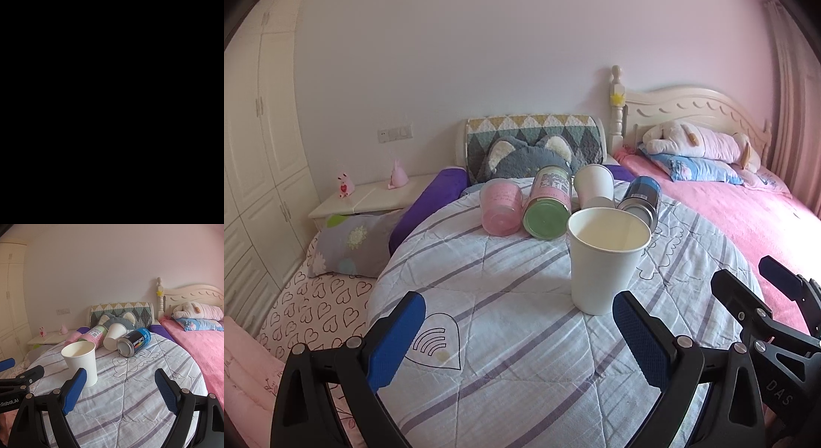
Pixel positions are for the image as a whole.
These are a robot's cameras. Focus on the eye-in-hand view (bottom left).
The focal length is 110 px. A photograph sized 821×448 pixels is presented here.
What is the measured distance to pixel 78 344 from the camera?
9.29 inches

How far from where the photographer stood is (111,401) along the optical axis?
17.1 centimetres

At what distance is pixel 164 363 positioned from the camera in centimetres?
25.1

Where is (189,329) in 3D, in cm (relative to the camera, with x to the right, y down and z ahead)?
(71.4, -6.8, 79.1)

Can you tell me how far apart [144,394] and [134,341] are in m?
0.15

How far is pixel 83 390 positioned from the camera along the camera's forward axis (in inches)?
7.93

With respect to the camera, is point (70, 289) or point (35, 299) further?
point (35, 299)

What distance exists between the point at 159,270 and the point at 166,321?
2.076 ft

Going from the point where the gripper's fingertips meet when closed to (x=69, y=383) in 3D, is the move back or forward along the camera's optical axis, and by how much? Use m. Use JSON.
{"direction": "back", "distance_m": 0.045}

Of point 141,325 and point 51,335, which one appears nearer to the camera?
point 141,325

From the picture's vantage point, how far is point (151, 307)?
42.68 inches

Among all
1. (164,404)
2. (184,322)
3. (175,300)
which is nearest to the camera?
(164,404)

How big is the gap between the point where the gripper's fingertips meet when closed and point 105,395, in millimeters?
97

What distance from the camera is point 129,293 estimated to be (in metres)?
1.19

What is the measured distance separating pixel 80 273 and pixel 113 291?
0.52m

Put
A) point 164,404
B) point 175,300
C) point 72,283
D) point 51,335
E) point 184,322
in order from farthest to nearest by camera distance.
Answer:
point 51,335 → point 72,283 → point 175,300 → point 184,322 → point 164,404

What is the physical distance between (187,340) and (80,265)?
143.9cm

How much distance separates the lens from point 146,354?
30.7 cm

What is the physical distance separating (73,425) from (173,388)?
165mm

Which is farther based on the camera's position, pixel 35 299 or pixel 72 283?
pixel 35 299

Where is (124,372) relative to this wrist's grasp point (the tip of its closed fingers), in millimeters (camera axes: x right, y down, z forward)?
(19, 44, 119)

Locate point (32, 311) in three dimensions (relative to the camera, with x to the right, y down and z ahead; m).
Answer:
(-1.446, -0.456, 1.487)

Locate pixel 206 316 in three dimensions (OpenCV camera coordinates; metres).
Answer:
(1.074, -0.244, 0.837)

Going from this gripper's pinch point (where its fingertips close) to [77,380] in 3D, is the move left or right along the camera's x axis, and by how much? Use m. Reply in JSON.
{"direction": "left", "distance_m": 0.043}

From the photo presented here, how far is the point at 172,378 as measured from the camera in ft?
0.65

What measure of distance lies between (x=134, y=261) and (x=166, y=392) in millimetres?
1352

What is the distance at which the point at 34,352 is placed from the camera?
1021 millimetres
